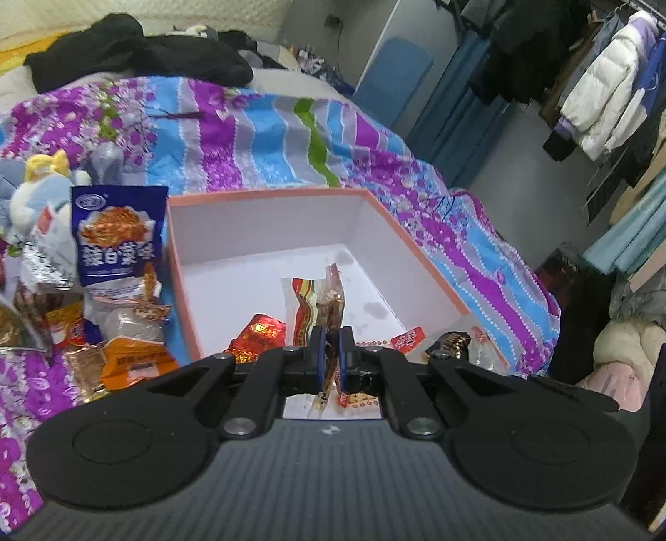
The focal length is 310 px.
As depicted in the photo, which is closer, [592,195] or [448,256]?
[448,256]

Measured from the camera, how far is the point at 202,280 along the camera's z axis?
0.407m

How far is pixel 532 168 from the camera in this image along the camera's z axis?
5.701ft

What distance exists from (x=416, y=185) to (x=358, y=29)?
147.5 cm

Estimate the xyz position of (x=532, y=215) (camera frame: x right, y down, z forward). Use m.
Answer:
(1.376, -0.314, 1.813)

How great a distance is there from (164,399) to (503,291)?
734 mm

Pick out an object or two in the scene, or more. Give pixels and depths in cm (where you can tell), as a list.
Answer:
- pink box (421, 254): 41.9 cm
- striped bedspread (271, 137): 64.1 cm
- blue packet (117, 237): 28.0 cm
- plush toy (38, 187)
- red foil packet (260, 335): 37.0 cm

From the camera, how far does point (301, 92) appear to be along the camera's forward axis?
88.0 cm

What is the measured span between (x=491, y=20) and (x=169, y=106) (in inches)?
55.18

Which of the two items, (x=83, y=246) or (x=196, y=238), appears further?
(x=196, y=238)

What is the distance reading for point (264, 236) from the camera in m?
0.452

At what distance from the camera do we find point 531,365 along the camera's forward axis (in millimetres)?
528

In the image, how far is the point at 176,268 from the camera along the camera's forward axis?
0.268m

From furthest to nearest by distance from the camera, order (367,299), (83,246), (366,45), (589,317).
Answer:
(366,45) > (589,317) > (367,299) > (83,246)

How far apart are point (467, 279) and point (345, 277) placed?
11.40 inches

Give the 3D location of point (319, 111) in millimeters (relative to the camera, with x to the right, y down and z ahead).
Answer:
(-34, -381, 732)

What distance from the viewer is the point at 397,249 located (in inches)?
17.98

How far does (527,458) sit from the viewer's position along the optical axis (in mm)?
42
